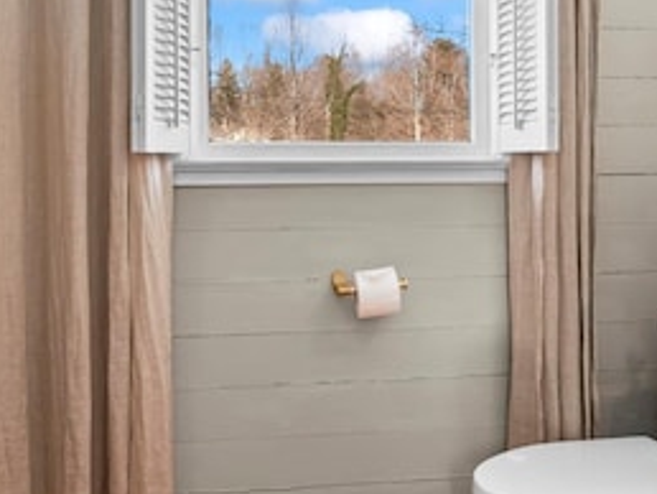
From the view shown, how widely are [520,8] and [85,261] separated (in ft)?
4.10

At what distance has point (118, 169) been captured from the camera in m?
1.80

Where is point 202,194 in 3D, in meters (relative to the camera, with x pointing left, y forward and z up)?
(0.33, 1.99, 0.14)

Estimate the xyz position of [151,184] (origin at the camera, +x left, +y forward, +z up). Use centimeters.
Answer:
(42, 183, 15)

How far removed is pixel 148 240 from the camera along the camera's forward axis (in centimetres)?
184

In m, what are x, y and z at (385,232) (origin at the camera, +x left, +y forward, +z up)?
(-0.14, 2.12, 0.04)

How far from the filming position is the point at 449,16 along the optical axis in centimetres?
219

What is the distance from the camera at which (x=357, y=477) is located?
2.19 meters

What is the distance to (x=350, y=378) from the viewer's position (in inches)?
84.7

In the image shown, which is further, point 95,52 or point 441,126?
point 441,126

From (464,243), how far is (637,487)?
69 centimetres

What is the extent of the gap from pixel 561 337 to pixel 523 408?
8.2 inches

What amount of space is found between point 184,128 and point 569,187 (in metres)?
0.99

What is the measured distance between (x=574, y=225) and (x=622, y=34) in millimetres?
563

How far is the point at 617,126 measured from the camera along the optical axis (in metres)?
2.26

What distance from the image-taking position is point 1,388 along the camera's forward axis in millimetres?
1796

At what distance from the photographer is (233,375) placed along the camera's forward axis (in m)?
2.07

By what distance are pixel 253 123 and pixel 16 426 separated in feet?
3.10

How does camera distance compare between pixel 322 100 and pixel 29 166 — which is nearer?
pixel 29 166

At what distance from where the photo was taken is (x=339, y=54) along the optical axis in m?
2.13
